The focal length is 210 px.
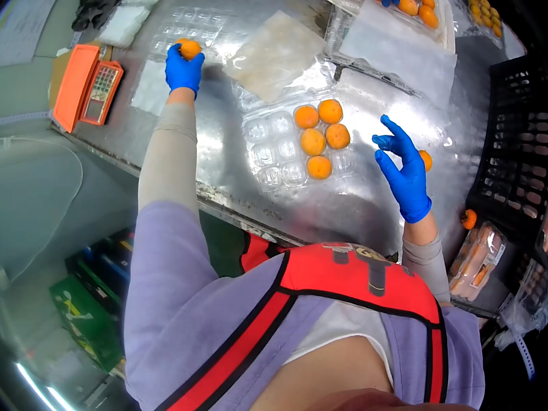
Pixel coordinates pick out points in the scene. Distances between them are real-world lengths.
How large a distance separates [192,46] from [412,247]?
58.2cm

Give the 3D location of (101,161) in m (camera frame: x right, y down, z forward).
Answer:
(-0.918, -0.233, 0.830)

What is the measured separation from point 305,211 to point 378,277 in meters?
0.27

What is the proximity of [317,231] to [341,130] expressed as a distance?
0.769ft

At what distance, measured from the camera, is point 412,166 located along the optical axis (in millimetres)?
266

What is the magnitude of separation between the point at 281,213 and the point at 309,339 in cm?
33.5

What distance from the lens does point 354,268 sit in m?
0.24

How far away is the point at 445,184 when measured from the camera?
394 millimetres

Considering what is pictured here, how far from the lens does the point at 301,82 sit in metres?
0.39

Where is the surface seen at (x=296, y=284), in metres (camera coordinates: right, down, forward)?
(0.026, 0.088, 0.222)

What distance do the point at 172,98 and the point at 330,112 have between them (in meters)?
0.30

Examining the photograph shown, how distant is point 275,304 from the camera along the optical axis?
200mm

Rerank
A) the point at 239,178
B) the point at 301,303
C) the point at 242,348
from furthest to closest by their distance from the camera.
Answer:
the point at 239,178
the point at 301,303
the point at 242,348

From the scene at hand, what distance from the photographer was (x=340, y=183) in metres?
0.45

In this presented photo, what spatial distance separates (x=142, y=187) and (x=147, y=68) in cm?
43.7

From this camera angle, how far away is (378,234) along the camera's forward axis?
0.46m

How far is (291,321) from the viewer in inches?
7.28

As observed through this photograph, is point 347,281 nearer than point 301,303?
No

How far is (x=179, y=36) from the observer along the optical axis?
0.38m

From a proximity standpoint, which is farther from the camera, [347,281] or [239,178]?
[239,178]

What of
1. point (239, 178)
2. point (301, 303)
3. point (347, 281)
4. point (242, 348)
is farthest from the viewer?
point (239, 178)

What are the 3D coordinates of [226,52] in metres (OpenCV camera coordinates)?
(-0.105, -0.358, 0.391)
